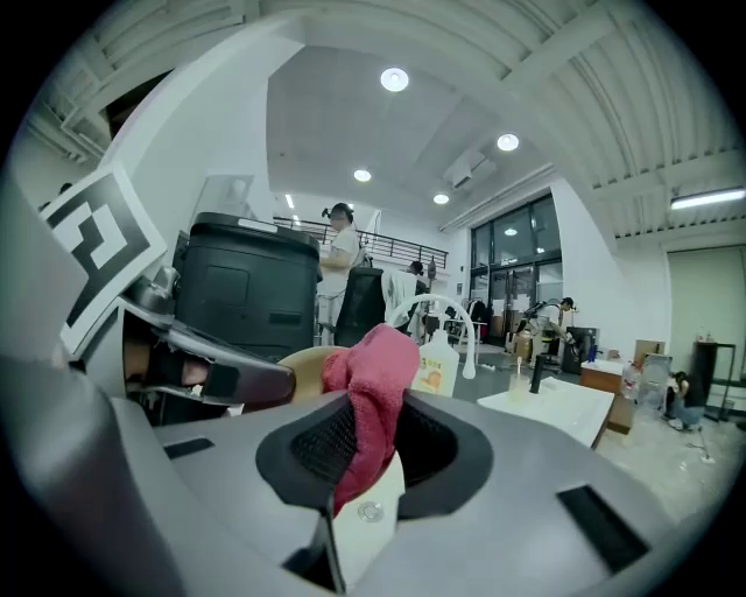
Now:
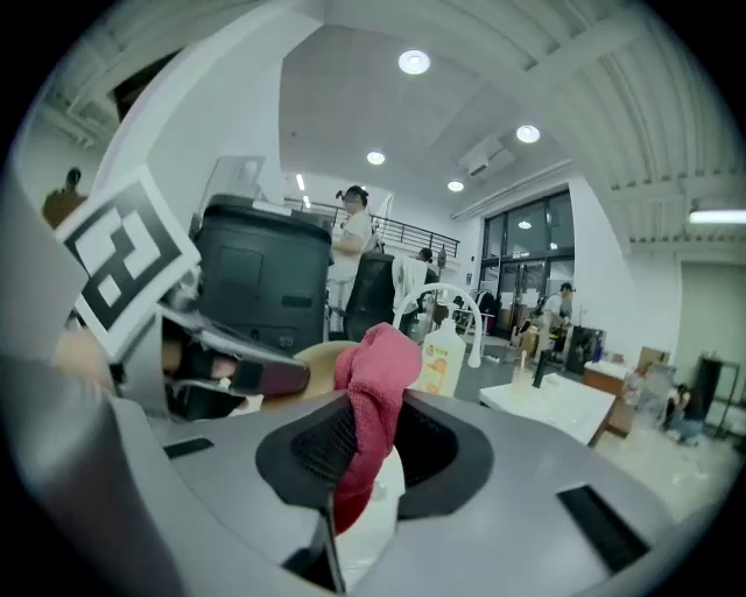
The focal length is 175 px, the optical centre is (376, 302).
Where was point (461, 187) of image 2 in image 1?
[446, 199]
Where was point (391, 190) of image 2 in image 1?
[378, 207]
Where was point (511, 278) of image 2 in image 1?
[500, 285]
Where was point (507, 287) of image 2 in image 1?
[498, 294]
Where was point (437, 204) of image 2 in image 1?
[424, 218]
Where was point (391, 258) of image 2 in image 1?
[379, 271]
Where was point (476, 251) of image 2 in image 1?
[464, 261]
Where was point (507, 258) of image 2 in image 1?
[496, 265]
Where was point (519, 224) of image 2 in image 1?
[505, 231]
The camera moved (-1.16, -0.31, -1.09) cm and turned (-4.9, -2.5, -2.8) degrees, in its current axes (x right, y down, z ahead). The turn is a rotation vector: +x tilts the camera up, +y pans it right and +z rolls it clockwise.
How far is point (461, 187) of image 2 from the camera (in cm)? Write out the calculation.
In image 1: (446, 199)
Lens distortion: too large to triangulate
Estimated depth ≈ 499.5 cm
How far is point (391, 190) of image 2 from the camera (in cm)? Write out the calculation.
In image 1: (378, 207)
Lens distortion: too large to triangulate
Estimated depth ≈ 557.7 cm
